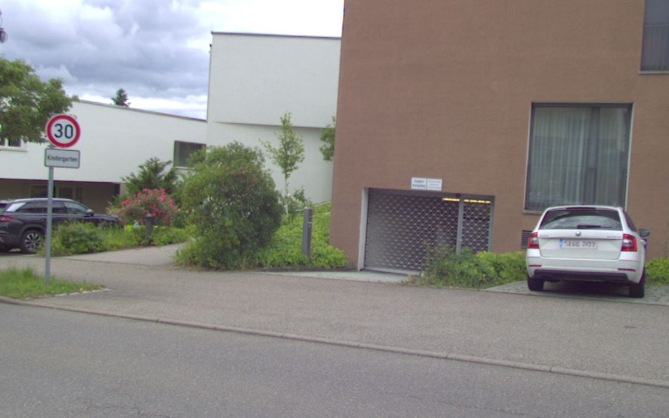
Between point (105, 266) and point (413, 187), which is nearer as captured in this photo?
point (105, 266)

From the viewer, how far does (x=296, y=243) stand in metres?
15.2

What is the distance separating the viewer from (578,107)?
14.8 metres

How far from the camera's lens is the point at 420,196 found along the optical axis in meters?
16.5

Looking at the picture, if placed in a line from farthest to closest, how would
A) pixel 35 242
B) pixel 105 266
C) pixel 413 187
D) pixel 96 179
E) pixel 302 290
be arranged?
pixel 96 179 → pixel 35 242 → pixel 413 187 → pixel 105 266 → pixel 302 290

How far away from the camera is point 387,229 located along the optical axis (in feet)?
55.2

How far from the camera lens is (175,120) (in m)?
40.6

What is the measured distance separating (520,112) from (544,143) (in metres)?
1.05

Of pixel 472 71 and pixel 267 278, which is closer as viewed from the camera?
pixel 267 278

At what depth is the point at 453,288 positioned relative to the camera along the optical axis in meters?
10.4

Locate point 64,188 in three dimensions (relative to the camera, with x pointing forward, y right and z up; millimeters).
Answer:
(37401, -17190, 1294)

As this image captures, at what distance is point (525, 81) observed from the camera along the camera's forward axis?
14629mm

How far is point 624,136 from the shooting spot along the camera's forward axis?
1452 centimetres

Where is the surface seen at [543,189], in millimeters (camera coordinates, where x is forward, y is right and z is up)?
(14997, 5144, 480)

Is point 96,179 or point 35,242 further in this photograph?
point 96,179

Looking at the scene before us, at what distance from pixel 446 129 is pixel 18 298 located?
34.0 ft

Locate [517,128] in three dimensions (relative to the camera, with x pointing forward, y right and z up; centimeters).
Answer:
(1473, 443, 191)

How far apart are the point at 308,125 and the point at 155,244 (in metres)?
10.6

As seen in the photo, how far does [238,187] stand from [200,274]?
212 cm

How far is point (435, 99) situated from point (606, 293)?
6973mm

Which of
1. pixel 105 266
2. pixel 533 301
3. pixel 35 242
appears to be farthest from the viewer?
pixel 35 242

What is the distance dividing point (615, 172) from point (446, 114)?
4.18m

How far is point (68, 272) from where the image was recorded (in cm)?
1366
